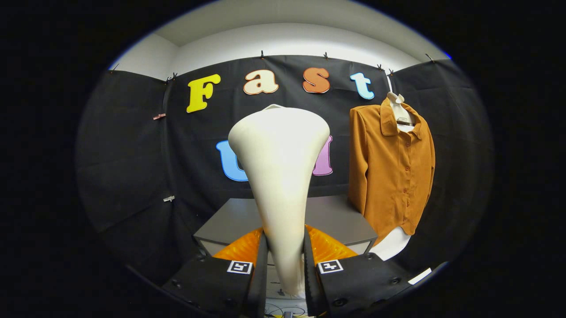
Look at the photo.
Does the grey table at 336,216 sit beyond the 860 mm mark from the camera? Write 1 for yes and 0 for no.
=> 0
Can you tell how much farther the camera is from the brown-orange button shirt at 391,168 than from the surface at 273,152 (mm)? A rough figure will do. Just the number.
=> 306
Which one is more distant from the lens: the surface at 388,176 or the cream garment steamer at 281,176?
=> surface at 388,176
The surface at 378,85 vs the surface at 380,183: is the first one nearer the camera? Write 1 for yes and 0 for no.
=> 0
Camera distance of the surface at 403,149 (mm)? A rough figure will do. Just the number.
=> 392
